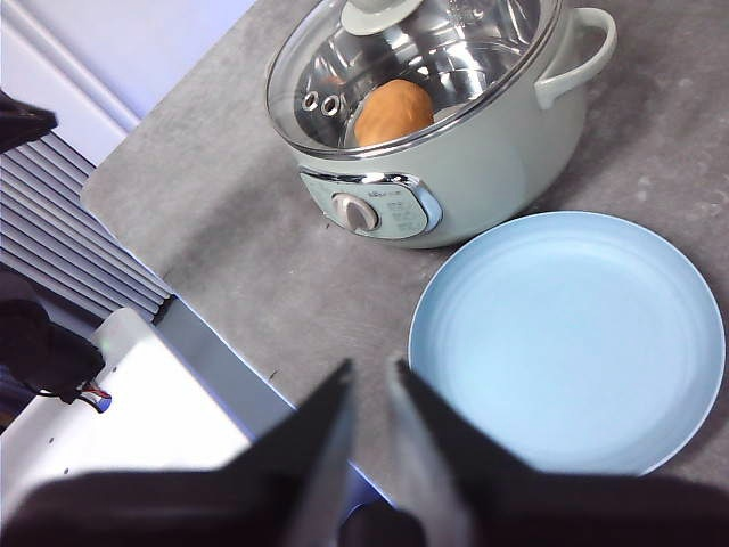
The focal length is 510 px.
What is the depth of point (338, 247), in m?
0.499
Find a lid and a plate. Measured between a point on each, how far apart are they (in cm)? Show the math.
Lid: at (459, 48), depth ≈ 47.3 cm
Plate: at (567, 331), depth ≈ 36.1 cm
Gap in the image plane ≈ 25.3 cm
Depth gap = 47.3 − 36.1 = 11.2 cm
Distance = √(gap in the image plane² + depth gap²) = √(25.3² + 11.2²) = 27.7 cm
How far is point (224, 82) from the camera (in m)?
0.763
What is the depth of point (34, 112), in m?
0.378
